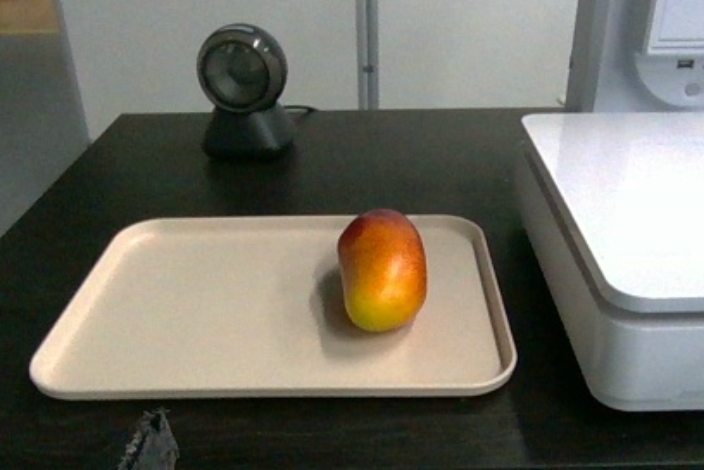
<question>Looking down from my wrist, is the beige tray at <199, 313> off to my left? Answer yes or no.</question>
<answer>Yes</answer>
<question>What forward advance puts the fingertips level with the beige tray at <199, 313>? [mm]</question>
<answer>330</answer>
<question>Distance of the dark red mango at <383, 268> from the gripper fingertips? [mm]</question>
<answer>347</answer>
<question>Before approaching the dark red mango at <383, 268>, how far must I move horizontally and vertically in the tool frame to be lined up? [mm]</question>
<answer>left: 8, down: 159</answer>
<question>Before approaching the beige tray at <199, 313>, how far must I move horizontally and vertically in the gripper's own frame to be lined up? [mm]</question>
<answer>left: 138, down: 208</answer>
